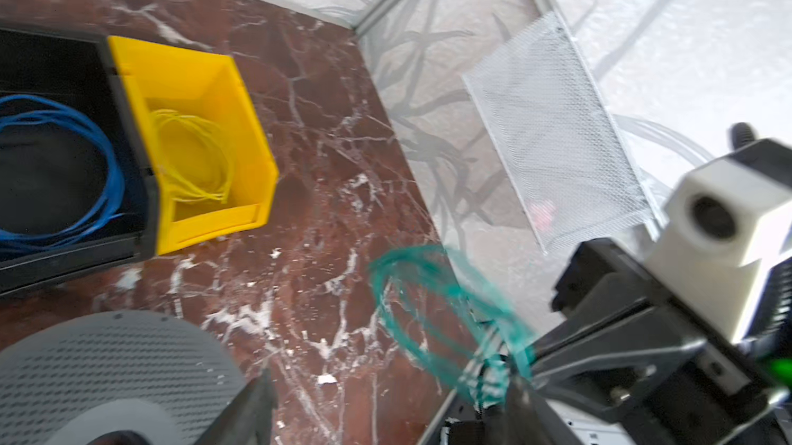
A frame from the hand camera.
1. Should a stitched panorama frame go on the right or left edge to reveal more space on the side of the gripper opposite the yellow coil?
Right
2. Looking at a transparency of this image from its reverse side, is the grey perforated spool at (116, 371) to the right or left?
Right
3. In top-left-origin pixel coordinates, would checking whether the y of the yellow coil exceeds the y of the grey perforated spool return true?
No
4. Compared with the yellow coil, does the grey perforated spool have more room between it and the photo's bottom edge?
No
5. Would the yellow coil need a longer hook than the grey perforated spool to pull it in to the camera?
Yes
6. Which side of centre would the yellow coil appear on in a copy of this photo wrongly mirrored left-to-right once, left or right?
Right
